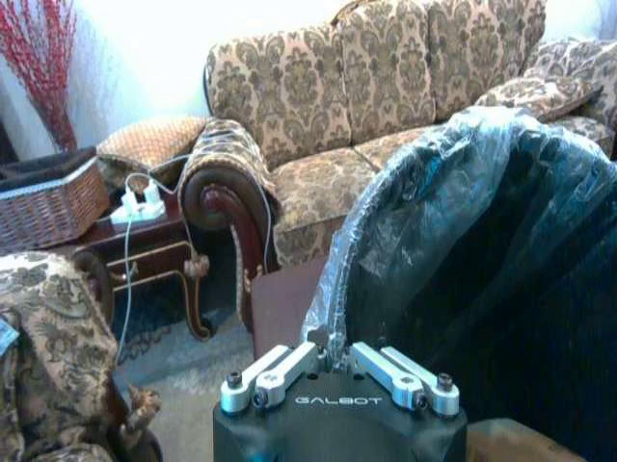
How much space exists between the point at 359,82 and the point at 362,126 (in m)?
0.19

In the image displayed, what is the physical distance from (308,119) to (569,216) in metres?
1.59

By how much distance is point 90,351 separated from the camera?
74.8cm

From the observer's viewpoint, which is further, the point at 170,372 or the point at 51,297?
the point at 170,372

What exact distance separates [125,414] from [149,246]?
24.26 inches

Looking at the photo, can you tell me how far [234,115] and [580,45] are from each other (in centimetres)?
191.0

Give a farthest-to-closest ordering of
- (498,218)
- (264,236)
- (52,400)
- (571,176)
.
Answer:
(264,236), (52,400), (498,218), (571,176)

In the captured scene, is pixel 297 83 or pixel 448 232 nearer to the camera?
pixel 448 232

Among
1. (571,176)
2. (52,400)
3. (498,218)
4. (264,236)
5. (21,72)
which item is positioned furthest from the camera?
(21,72)

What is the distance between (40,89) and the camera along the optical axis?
5.261 feet

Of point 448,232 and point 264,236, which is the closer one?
point 448,232

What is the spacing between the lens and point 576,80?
5.193 feet

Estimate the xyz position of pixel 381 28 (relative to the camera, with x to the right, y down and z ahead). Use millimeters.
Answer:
(392, -874, 1771)

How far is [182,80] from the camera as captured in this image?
74.62 inches

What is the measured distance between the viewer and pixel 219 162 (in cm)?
120.5

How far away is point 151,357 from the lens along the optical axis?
5.007ft

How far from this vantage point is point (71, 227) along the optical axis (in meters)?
1.26

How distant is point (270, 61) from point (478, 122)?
5.269ft

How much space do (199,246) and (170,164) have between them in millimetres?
356

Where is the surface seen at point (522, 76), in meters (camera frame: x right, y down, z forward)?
(1.213, -0.683, 1.800)

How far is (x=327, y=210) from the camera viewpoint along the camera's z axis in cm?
131.7

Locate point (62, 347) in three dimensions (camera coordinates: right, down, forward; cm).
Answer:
(-54.5, 18.7, 68.1)

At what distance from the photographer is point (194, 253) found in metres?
1.31
